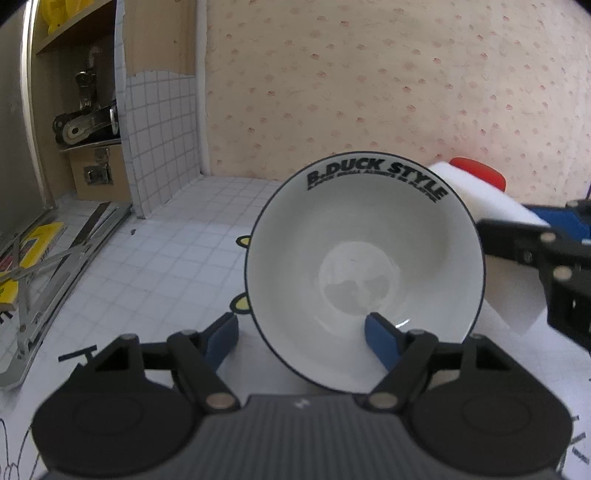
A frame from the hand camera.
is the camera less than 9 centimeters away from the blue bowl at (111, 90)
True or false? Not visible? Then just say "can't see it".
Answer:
can't see it
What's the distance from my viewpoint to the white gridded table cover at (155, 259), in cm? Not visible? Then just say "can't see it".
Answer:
21.7 centimeters
